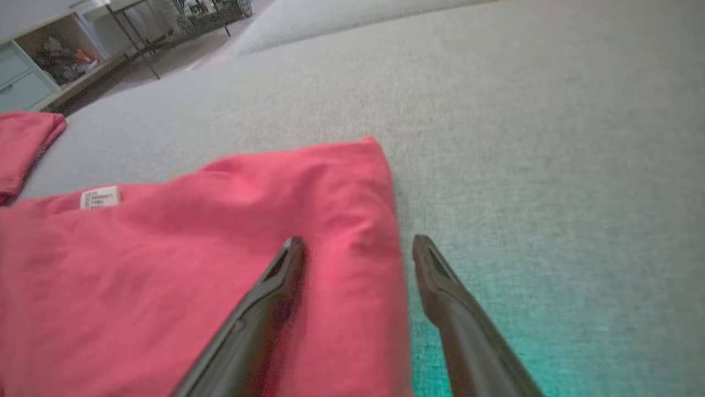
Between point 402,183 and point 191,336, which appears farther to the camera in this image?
point 402,183

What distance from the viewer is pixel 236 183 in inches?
4.44

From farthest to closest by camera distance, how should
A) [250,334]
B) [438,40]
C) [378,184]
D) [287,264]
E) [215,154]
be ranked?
1. [438,40]
2. [215,154]
3. [378,184]
4. [287,264]
5. [250,334]

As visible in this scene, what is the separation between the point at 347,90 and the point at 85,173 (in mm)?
232

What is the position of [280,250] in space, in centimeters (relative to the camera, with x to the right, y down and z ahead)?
(-2.6, 1.0, 9.7)

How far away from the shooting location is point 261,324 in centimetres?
7.2

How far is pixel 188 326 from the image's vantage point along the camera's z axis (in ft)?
0.287

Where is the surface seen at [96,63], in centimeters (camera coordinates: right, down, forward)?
(-187.4, -115.4, 189.3)

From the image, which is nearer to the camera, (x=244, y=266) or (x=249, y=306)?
(x=249, y=306)

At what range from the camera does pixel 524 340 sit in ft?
0.295

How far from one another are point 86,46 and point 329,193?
9.368ft

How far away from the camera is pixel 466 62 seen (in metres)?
0.187

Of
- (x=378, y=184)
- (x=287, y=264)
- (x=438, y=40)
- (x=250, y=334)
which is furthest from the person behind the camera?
(x=438, y=40)

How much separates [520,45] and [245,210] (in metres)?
0.218

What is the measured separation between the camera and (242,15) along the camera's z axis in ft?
8.001

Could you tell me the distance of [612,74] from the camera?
5.90 inches

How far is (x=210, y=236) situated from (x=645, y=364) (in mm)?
155

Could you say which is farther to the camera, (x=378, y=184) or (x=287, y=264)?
(x=378, y=184)

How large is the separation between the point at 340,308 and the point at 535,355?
2.59 inches

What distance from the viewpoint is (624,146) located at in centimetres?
11.9

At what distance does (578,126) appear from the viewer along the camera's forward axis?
131 millimetres

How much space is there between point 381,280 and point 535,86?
0.501ft

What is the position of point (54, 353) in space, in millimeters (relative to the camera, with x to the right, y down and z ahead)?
(-103, 46, 88)
